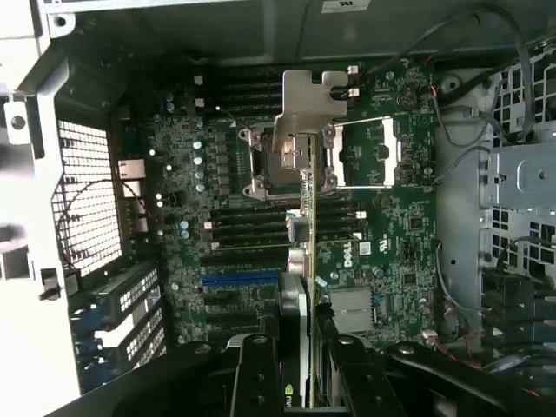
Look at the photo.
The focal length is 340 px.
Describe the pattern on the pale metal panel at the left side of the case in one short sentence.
It has a grid of many small ventilation holes.
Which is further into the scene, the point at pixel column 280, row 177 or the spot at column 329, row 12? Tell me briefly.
The point at pixel column 280, row 177, I'd say.
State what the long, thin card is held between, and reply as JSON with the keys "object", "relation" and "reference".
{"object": "long thin card", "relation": "between", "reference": "black gripper fingers"}
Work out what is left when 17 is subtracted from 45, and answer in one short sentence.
Subtracting 17 from 45 leaves 28.
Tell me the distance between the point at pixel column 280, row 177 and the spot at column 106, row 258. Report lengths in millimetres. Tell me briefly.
Just about 171 mm.
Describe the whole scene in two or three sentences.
The view looks down into an open computer case with a green circuit board inside. A dark gripper reaches in from the bottom and holds a long, thin card with a metal bracket edge-on above the board. Cables and perforated metal panels are visible around the sides of the case.
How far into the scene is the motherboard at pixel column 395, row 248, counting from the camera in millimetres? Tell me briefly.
Maybe 352 mm.
